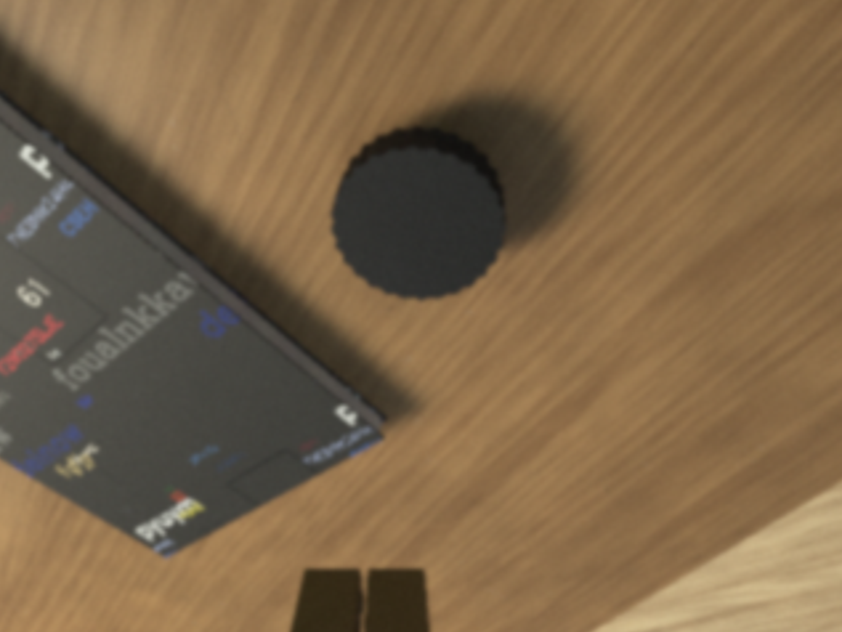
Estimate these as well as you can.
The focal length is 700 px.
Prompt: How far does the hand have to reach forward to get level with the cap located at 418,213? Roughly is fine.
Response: approximately 10 centimetres

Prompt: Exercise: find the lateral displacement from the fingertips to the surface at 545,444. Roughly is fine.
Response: right by 6 centimetres

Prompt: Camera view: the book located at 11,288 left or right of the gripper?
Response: left

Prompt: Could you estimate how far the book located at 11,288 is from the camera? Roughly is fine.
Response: approximately 22 centimetres

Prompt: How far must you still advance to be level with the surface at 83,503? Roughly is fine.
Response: approximately 12 centimetres

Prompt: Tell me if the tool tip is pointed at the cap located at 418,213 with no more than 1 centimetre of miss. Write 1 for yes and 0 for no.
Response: 0

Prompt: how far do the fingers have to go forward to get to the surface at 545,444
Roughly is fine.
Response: approximately 12 centimetres

